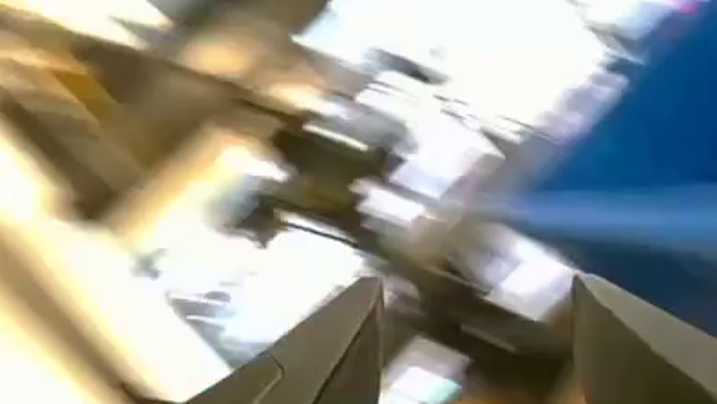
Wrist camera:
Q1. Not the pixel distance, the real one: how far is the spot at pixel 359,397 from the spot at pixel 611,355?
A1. Approximately 3.8 centimeters.

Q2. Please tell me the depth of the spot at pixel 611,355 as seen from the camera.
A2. It's about 8.3 centimeters away.

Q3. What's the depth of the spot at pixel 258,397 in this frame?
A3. 6.5 centimeters or so.

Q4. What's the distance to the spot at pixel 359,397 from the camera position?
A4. Maybe 8.5 centimeters.

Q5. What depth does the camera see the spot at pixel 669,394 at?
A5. The spot at pixel 669,394 sits about 6.6 centimeters away.

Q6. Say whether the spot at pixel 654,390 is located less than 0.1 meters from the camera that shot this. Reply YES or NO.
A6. YES

